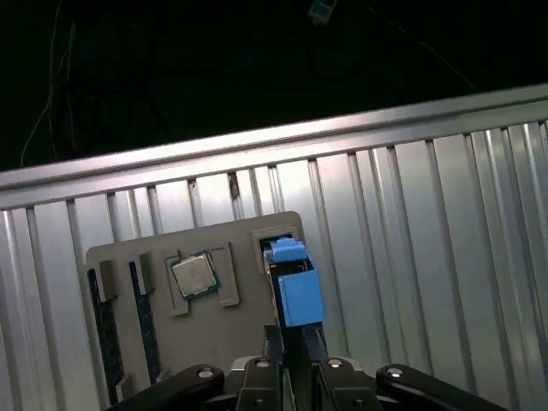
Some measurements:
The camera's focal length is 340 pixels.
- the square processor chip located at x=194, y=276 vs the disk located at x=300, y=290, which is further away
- The square processor chip
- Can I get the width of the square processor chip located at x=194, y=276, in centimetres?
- About 3.4cm
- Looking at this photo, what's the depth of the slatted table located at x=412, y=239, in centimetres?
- About 33.3cm
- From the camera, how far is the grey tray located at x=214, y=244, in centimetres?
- About 31.7cm
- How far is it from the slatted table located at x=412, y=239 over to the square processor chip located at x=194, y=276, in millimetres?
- About 212mm
